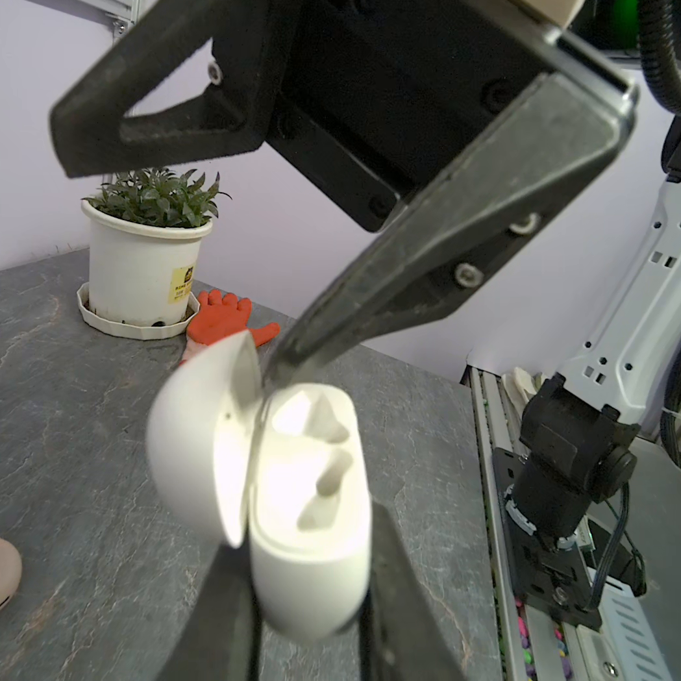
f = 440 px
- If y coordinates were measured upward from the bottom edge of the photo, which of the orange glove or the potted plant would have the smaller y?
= the orange glove
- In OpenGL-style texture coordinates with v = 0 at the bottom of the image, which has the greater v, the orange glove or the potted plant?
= the potted plant
